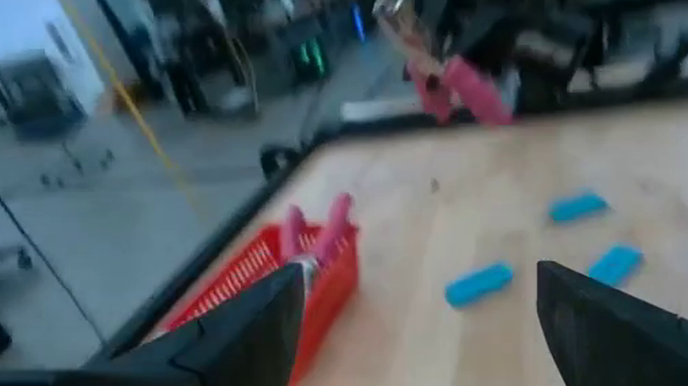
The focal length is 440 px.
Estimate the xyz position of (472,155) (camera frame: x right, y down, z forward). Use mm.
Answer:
(174, -50, 584)

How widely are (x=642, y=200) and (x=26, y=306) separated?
2856mm

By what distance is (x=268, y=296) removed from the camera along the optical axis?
0.284 ft

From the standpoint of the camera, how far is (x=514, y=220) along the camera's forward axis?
16.99 inches

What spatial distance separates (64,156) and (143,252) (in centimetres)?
288.9

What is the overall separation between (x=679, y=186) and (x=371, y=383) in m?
0.35

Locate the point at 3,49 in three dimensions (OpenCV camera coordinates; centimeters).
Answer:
(-342.5, -144.5, 468.4)

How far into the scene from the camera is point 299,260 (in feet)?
1.19

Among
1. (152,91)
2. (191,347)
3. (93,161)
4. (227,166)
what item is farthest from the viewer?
(152,91)

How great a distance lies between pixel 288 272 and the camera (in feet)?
0.33

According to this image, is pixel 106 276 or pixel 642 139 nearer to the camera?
pixel 642 139

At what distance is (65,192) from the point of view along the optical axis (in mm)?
4079

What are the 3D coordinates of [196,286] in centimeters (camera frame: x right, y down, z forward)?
(-15.9, 10.2, 48.9)

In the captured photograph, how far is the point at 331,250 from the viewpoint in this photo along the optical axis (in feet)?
1.21

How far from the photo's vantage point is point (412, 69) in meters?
0.31

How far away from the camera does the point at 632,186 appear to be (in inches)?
16.59

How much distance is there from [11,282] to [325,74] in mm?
3387

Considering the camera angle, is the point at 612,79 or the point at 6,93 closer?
the point at 612,79

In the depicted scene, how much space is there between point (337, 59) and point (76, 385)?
5.37m

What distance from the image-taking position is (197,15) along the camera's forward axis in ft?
14.59

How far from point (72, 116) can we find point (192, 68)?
4.835 ft

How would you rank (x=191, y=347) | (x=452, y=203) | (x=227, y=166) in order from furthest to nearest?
1. (x=227, y=166)
2. (x=452, y=203)
3. (x=191, y=347)
